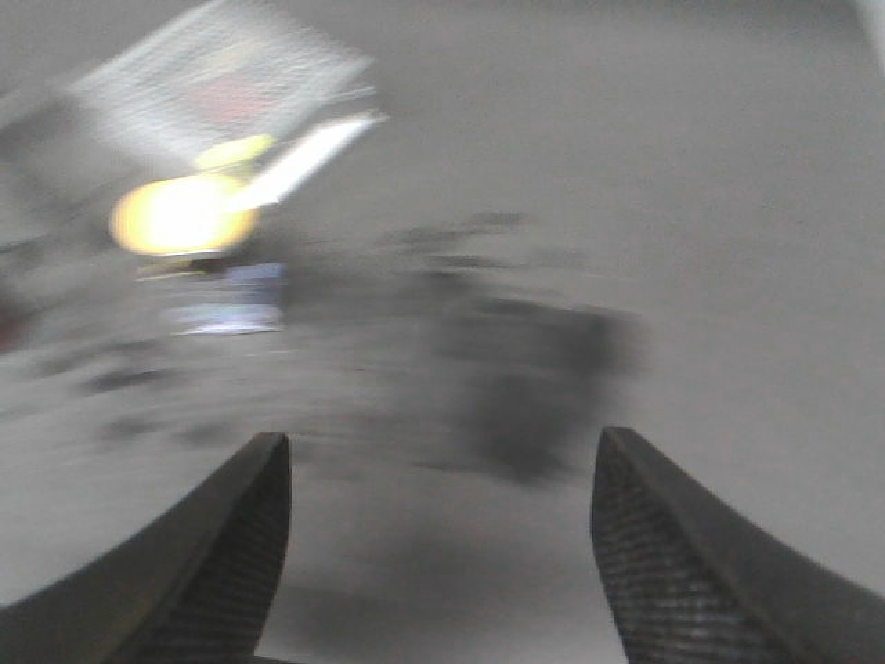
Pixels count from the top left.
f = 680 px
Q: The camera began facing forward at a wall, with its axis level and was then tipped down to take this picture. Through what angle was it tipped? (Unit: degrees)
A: 60°
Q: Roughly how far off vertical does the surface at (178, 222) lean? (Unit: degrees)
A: 80°
